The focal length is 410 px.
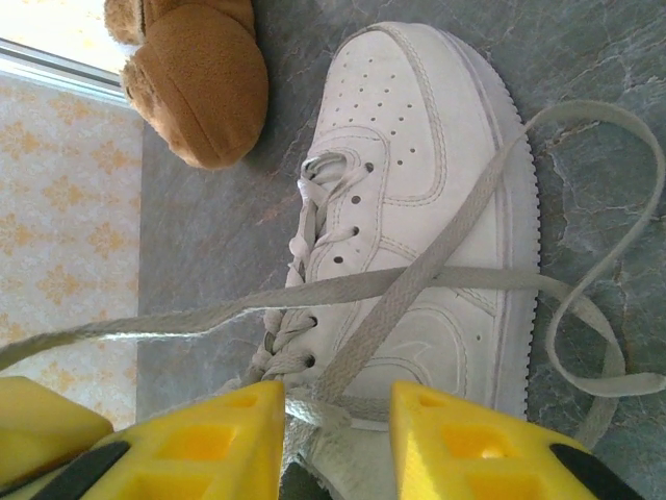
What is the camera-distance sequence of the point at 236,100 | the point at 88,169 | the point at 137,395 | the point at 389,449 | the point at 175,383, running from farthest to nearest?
the point at 88,169 > the point at 137,395 > the point at 175,383 > the point at 236,100 > the point at 389,449

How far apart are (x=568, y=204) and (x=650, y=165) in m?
0.03

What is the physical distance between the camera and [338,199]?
163mm

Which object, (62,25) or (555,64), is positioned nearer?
(555,64)

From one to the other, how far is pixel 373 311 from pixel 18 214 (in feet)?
2.18

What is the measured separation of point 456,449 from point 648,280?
115 mm

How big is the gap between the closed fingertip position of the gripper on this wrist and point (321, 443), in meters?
0.04

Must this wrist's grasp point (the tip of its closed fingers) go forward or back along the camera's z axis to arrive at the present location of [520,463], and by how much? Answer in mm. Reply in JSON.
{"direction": "back", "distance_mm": 33}

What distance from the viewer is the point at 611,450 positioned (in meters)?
0.15

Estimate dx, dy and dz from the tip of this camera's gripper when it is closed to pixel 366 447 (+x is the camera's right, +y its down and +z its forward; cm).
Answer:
(0.9, 2.5, 2.9)

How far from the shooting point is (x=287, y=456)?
0.12 meters

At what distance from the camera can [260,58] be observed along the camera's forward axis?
32.7cm

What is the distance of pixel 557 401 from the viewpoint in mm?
163

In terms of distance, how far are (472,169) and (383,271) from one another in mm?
53

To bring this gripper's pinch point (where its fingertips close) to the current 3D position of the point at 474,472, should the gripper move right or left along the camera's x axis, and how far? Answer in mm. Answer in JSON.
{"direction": "right", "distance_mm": 20}

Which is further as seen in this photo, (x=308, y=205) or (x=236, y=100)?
(x=236, y=100)

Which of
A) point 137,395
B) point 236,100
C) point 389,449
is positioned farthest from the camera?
point 137,395

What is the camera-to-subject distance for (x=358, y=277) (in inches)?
5.85

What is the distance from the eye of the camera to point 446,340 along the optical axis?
141 millimetres

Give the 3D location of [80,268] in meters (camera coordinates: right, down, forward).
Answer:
(-0.404, 0.034, 0.635)

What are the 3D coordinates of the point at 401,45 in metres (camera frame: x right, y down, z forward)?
(0.028, -0.087, 0.175)

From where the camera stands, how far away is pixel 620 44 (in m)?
0.15

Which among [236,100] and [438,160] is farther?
[236,100]

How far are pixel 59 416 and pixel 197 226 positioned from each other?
401 mm

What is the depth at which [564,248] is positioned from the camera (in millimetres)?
164

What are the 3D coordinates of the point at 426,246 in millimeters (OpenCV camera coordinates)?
(33, 0, 151)

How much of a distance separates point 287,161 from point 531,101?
0.19 meters
